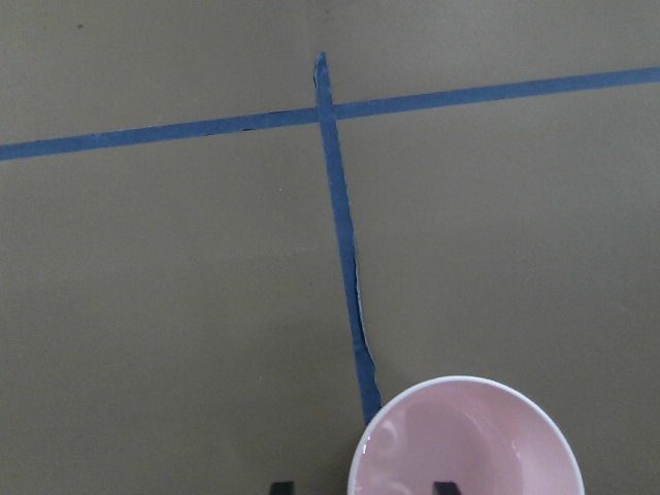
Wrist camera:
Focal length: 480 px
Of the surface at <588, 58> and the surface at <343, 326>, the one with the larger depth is the surface at <588, 58>.
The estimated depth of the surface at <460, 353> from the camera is 9.9 inches.
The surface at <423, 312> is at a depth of 10.1 inches.
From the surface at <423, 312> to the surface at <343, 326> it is 1.7 inches.
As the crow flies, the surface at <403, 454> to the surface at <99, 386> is 6.2 inches.
